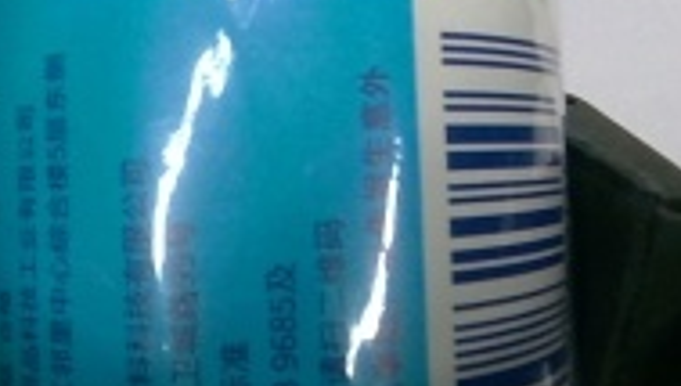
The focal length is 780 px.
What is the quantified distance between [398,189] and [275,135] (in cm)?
1.1

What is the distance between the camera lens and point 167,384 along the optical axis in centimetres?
6.4

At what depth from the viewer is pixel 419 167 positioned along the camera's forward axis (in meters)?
0.069

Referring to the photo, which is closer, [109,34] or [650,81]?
[109,34]

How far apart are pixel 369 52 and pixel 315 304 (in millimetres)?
21

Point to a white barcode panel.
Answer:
(488,257)

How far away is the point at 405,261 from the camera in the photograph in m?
0.068

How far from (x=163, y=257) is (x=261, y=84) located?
1.6 centimetres

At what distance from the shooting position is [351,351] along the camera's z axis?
0.218 feet

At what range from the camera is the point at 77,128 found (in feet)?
0.213

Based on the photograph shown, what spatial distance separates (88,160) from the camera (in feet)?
0.212

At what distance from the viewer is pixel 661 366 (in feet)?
0.292

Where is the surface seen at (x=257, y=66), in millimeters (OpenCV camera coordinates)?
(-7, -10, 64)

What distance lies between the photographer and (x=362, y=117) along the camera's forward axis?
0.066m

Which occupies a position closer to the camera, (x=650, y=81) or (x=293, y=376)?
(x=293, y=376)

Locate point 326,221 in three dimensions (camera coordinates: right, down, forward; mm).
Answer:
(-1, 2, 66)
